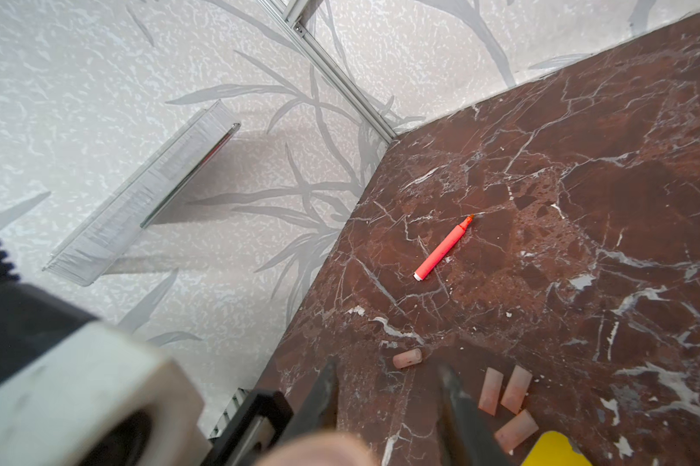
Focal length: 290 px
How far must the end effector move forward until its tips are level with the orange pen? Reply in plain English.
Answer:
The axial distance from the jaws to the orange pen is 31 cm.
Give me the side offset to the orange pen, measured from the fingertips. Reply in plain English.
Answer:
Centering the tool tip on the orange pen calls for a sideways translation of 11 cm to the right.
